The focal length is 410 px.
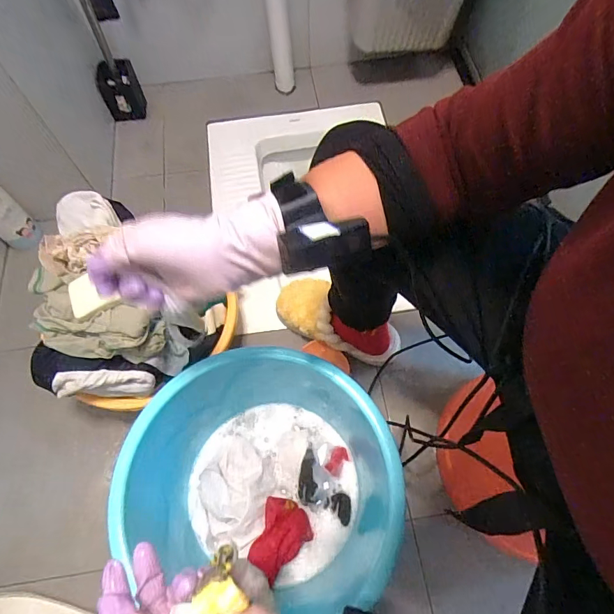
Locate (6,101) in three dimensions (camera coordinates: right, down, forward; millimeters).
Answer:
(-483, -331, 665)

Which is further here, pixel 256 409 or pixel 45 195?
pixel 45 195

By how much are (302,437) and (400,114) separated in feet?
3.366

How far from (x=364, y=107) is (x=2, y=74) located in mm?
760

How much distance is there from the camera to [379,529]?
0.581 meters

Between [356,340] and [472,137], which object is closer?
[472,137]

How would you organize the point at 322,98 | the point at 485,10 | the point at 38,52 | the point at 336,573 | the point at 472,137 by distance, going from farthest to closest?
1. the point at 322,98
2. the point at 485,10
3. the point at 38,52
4. the point at 336,573
5. the point at 472,137

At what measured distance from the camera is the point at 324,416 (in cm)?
65.5

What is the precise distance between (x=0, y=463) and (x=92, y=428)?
0.139 metres

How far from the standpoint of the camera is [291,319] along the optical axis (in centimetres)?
77.4

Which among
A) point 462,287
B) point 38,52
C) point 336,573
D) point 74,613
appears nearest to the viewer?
point 462,287

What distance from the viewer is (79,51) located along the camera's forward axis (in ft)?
2.840

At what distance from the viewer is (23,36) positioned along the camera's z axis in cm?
75.9

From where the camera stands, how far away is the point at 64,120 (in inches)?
33.08

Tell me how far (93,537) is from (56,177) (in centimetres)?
65.5

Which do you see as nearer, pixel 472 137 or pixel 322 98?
pixel 472 137

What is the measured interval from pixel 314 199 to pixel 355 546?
48.8cm

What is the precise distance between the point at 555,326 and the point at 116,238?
1.191 feet

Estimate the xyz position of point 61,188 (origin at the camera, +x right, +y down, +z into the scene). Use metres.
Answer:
(-0.489, -0.236, 0.823)

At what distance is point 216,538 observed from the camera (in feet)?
1.887

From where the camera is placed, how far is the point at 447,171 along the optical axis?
1.055 ft

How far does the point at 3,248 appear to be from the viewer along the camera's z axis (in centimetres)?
83.2

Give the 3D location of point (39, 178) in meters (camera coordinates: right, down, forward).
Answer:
(-0.514, -0.247, 0.794)
